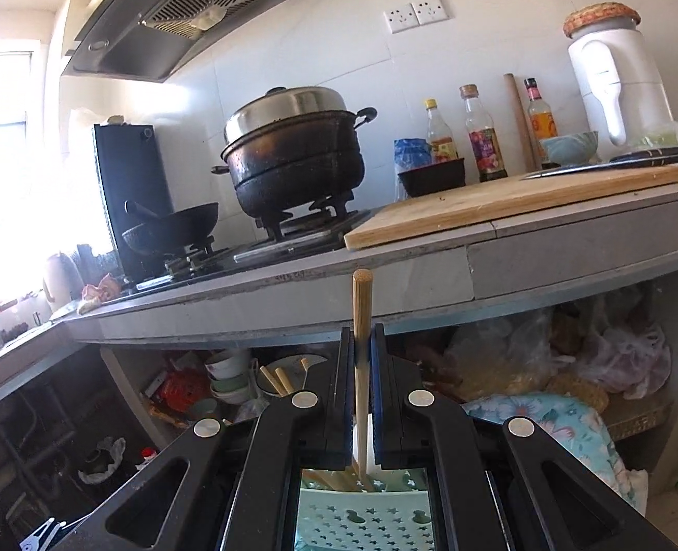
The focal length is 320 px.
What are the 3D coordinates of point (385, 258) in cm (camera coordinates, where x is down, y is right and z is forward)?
(-1.6, 4.6, 31.4)

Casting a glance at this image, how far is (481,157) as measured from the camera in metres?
0.59

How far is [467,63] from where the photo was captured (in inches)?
25.46

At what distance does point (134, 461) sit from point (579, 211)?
55.76 inches

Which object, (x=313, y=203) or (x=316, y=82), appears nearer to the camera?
(x=313, y=203)

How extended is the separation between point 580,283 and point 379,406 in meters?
0.28

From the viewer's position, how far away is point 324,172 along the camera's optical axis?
52.6cm

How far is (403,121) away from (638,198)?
66.5 cm

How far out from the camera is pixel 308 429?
0.08m

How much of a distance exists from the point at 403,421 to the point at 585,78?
760 mm

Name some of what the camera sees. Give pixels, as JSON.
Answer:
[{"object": "chopstick", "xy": [361, 312]}]

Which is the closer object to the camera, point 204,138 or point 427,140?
point 427,140

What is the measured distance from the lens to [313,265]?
0.36 meters

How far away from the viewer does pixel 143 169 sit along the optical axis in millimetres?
1020

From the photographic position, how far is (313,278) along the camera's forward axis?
350 mm

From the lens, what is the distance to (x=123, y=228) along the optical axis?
0.92 meters

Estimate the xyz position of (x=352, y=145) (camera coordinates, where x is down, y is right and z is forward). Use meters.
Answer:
(-0.245, 0.023, 0.566)

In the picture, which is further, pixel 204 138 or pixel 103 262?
pixel 103 262
